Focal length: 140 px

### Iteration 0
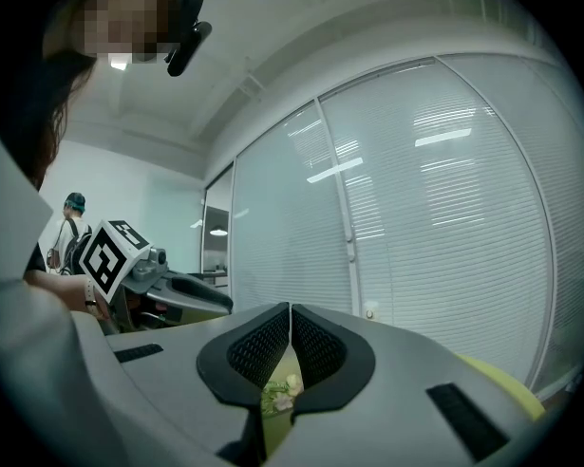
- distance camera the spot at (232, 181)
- 143.2 cm
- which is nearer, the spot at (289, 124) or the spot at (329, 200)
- the spot at (329, 200)

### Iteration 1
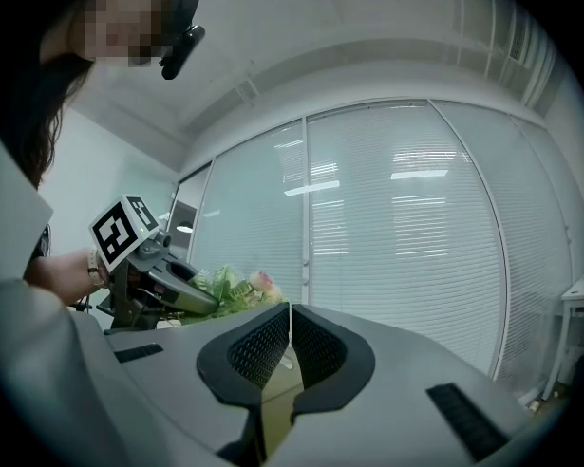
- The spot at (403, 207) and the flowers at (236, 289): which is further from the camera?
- the spot at (403, 207)
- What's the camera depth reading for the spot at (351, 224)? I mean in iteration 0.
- 69.7 cm
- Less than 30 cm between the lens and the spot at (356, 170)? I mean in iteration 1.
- no
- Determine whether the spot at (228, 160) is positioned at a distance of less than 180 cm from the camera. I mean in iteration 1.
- yes
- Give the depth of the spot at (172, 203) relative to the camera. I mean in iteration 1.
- 166.5 cm
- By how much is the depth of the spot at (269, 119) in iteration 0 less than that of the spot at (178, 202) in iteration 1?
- 41.6 cm
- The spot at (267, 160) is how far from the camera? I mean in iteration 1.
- 105.0 cm
